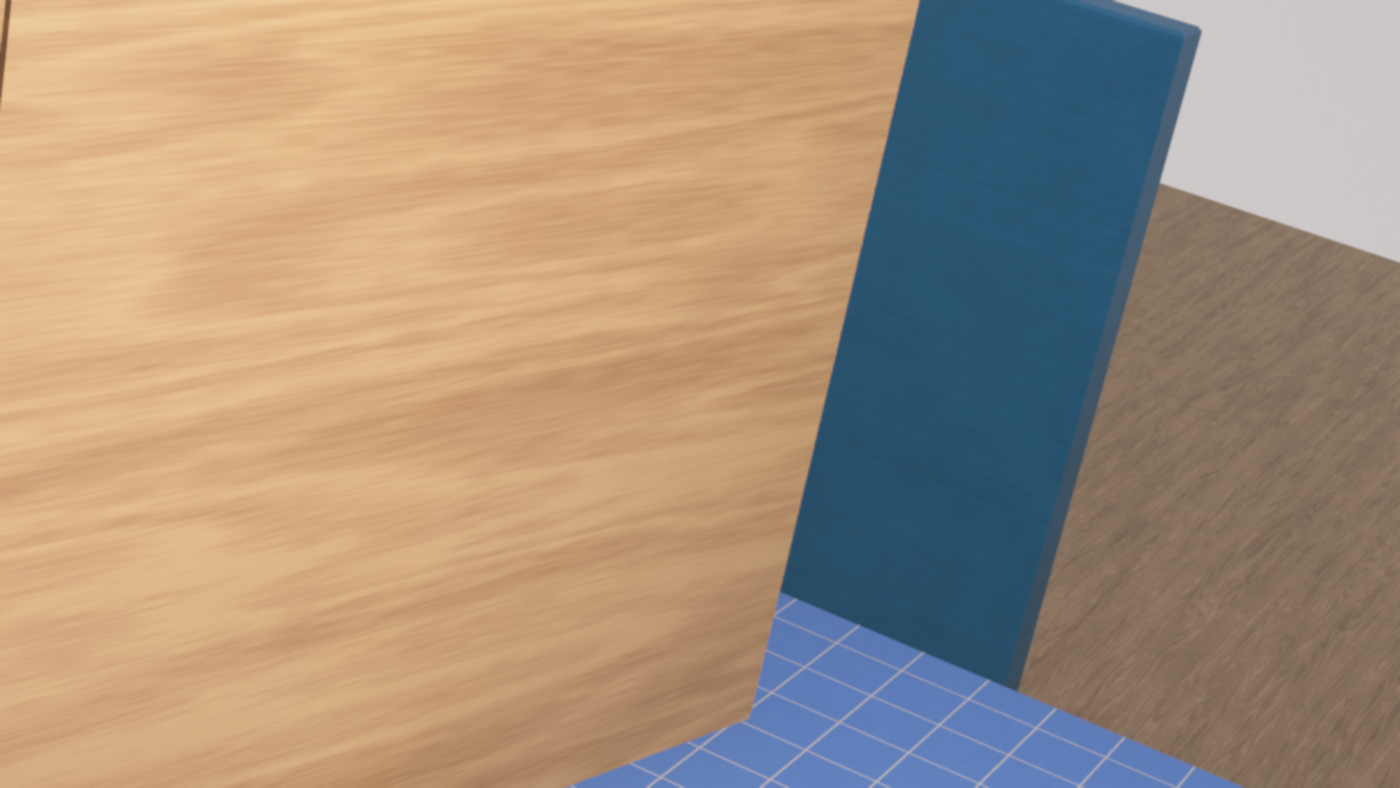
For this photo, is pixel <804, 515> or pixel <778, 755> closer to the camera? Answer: Pixel <778, 755>
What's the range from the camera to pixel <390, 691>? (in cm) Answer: 116 centimetres
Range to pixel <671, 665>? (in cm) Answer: 132 centimetres
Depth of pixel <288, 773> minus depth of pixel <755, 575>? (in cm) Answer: -21 centimetres
